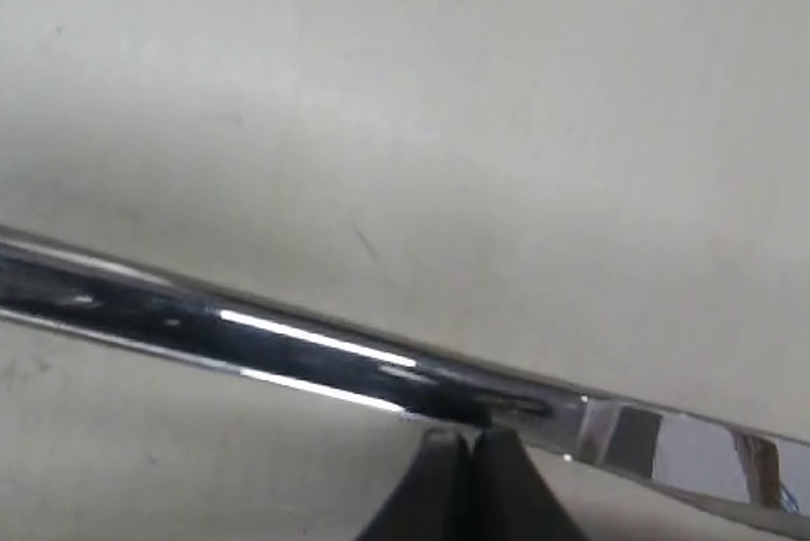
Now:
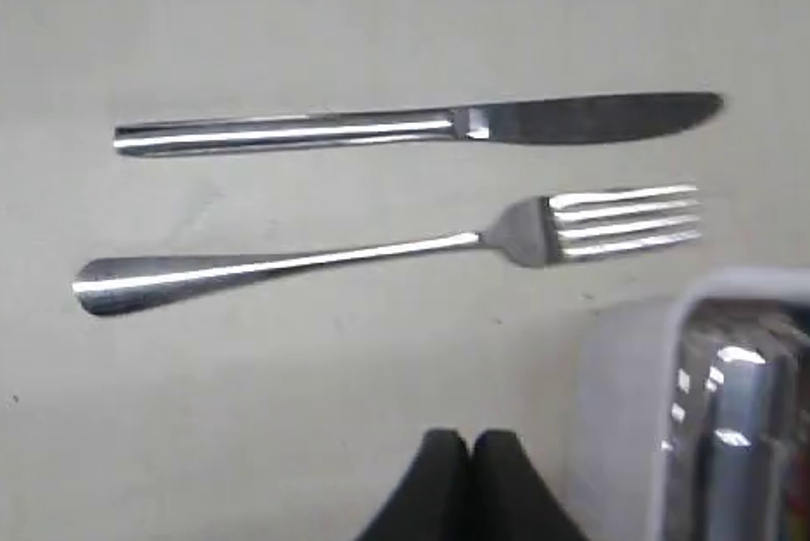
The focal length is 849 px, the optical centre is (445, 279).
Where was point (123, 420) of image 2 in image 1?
out of view
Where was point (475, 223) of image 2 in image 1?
out of view
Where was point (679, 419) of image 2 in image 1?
out of view
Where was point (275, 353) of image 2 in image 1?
out of view
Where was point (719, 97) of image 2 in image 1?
out of view
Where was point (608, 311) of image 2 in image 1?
out of view
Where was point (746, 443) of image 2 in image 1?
out of view
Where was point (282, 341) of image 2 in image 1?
out of view
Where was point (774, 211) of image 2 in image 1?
out of view
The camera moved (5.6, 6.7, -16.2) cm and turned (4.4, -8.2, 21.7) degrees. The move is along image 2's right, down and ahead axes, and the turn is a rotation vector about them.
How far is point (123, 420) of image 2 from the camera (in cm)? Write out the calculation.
Same point in image 1: out of view, so can't triangulate
Depth by eye ≈ 27.9 cm
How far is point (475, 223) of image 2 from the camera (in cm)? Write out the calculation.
Same point in image 1: out of view, so can't triangulate
Depth by eye ≈ 30.0 cm
